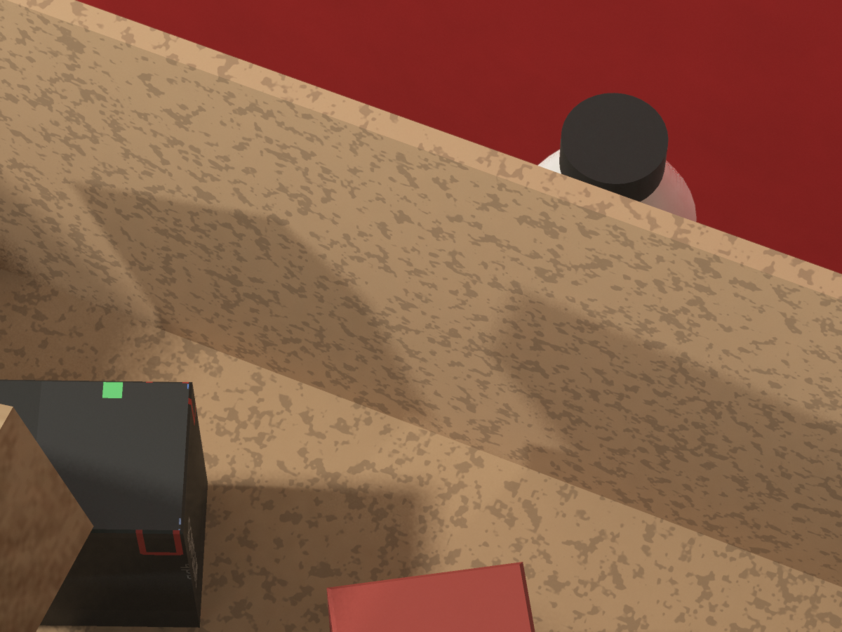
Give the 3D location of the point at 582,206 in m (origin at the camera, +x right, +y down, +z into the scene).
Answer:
(0.043, -0.029, 0.774)

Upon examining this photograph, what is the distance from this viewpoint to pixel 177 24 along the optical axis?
1417mm

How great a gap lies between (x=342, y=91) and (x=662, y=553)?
0.54 meters

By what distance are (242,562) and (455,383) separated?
87mm

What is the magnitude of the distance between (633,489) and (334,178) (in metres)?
0.16

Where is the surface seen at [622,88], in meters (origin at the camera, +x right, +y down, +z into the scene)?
(0.088, -0.100, 1.290)

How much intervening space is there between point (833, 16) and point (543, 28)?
15.1 centimetres

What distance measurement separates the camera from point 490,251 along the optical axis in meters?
0.81

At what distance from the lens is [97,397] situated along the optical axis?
85.5cm

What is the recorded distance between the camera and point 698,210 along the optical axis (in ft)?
4.42

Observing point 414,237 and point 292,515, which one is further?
point 292,515

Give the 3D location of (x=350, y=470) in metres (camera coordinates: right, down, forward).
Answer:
(-0.022, 0.048, 0.922)

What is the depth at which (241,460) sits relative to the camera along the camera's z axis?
0.92m

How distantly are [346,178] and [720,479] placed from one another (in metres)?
0.15

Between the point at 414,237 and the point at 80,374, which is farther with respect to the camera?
the point at 80,374

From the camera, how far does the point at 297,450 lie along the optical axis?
92.5cm

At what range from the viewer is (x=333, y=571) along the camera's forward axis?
35.64 inches

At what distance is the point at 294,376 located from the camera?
935mm

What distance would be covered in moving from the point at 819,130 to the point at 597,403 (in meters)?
0.42

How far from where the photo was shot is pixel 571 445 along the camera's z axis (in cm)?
89.6
